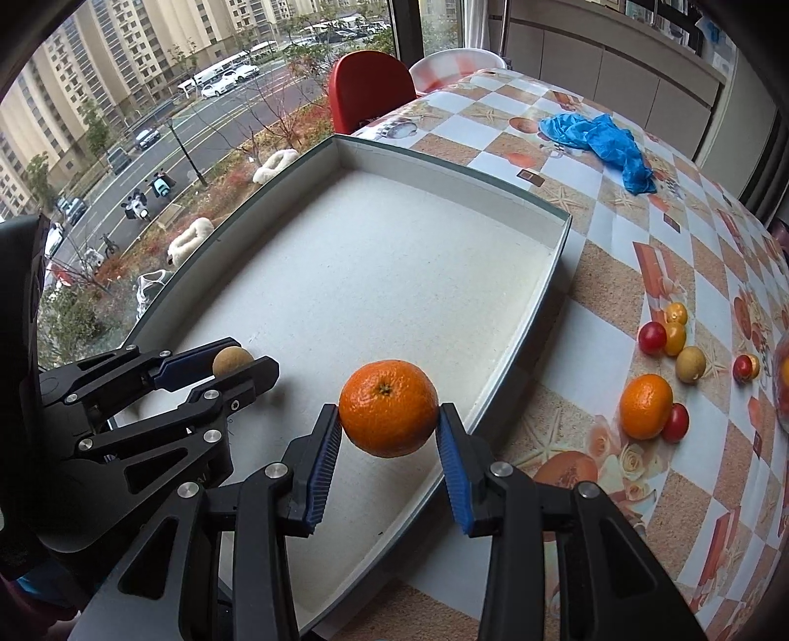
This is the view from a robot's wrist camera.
**Let's figure out how wide the orange seen at (389,406) is.
A. 2 centimetres B. 4 centimetres C. 7 centimetres**
B.

**depth of the orange seen at (389,406)
A. 20 centimetres B. 38 centimetres C. 5 centimetres D. 10 centimetres**
D.

